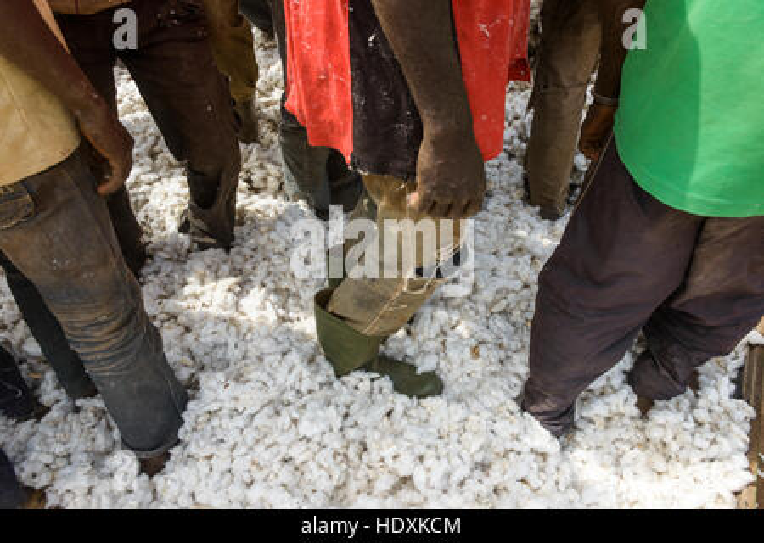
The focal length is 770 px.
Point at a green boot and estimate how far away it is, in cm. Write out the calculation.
Position in the image: (367, 353)
Edges: (316, 321), (438, 394)
Apparent span = √((438 - 316)² + (394 - 321)²) = 142 px
Actual span ≈ 33.0 cm
Distance from the camera = focal length × actual span / apparent span = 770 × 33.0 / 142 = 178.9 cm
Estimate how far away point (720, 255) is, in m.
1.456
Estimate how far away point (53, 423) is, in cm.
176.9
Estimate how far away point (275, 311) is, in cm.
201.7
